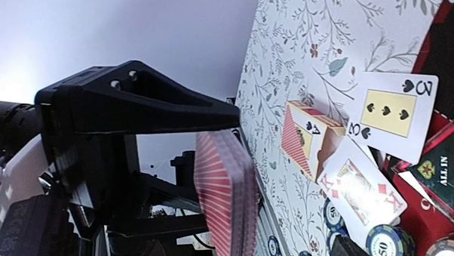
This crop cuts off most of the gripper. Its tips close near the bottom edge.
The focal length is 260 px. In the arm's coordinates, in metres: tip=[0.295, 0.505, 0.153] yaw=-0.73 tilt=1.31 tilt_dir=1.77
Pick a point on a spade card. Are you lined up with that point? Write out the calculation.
Spade card: pixel (391, 114)
Going straight down, the gripper lands at: (246, 254)
Error right in the image ≈ -0.034 m (measured in the arm's xy plane; from this camera angle, the point appears right of the landing spot)
Error up in the image ≈ 0.070 m
Image right, in the arm's axes = (cos(yaw), sin(yaw)) = (cos(-0.73), sin(-0.73)) = (0.745, -0.667)
Image up, in the arm's axes = (-sin(yaw), cos(yaw)) = (0.667, 0.745)
Move = error right × image right + error up × image up = -0.034 × (0.745, -0.667) + 0.070 × (0.667, 0.745) = (0.021, 0.075) m
New position = tip + move = (0.295, 0.505) + (0.021, 0.075) = (0.316, 0.580) m
Distance to move = √(0.021² + 0.075²) = 0.078 m
Lined up (within 0.02 m)? 0.078 ≥ 0.02, so no
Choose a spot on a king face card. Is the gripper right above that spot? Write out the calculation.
King face card: pixel (367, 202)
Going straight down, the gripper lands at: (246, 254)
Error right in the image ≈ -0.068 m (measured in the arm's xy plane; from this camera angle, the point appears right of the landing spot)
Error up in the image ≈ 0.000 m
Image right, in the arm's axes = (cos(yaw), sin(yaw)) = (cos(-0.73), sin(-0.73)) = (0.745, -0.667)
Image up, in the arm's axes = (-sin(yaw), cos(yaw)) = (0.667, 0.745)
Move = error right × image right + error up × image up = -0.068 × (0.745, -0.667) + 0.000 × (0.667, 0.745) = (-0.051, 0.045) m
New position = tip + move = (0.295, 0.505) + (-0.051, 0.045) = (0.244, 0.550) m
Distance to move = √((-0.051)² + 0.045²) = 0.068 m
Lined up (within 0.02 m)? 0.068 ≥ 0.02, so no
